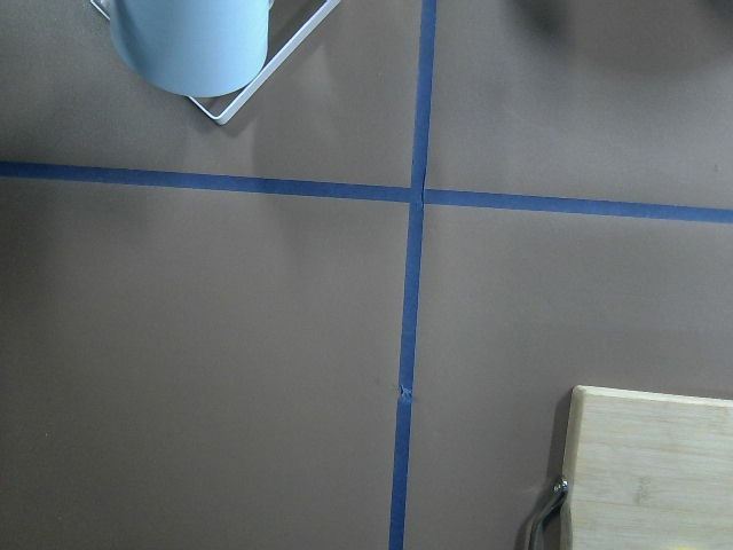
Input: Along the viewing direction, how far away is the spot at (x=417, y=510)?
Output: 37 centimeters
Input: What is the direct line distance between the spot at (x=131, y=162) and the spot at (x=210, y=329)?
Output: 12 centimeters
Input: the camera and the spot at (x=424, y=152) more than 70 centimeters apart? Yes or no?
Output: No
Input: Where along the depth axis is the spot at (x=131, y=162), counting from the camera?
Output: 35 centimeters
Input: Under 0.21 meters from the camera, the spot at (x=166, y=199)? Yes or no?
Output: No
